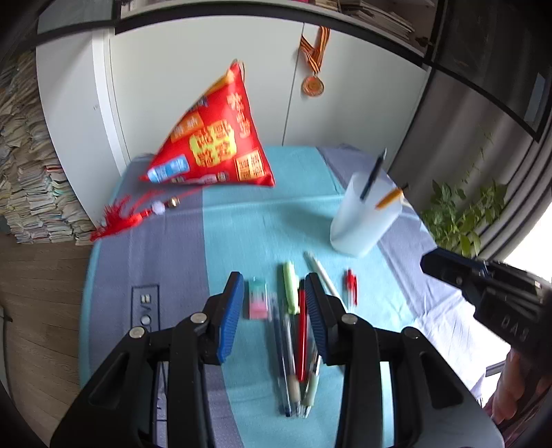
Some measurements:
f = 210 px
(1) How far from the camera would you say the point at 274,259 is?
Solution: 269 mm
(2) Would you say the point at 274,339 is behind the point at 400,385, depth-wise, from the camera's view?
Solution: yes
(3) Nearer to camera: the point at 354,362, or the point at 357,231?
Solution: the point at 354,362
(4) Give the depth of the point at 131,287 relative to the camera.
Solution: 207 mm
